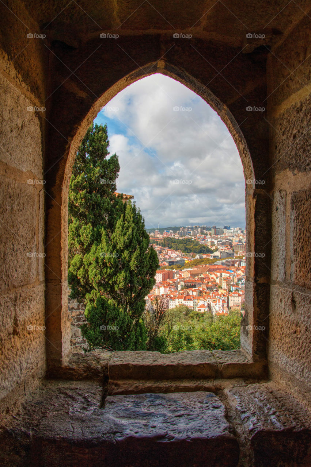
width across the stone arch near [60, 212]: 3.8 ft
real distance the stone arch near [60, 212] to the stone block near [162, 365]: 3.0 ft
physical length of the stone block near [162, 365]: 1.7 ft
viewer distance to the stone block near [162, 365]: 5.2 ft
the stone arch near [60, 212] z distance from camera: 5.1 ft
